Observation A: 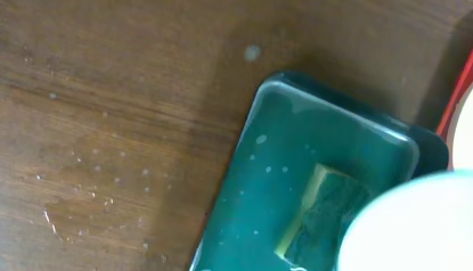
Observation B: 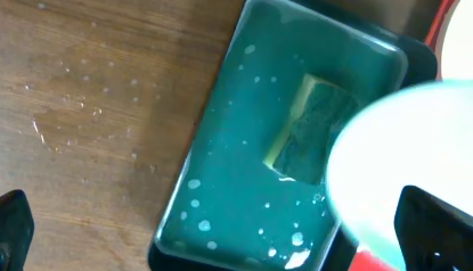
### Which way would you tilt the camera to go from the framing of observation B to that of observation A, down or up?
up

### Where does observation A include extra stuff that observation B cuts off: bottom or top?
top

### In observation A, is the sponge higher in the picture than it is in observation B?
no

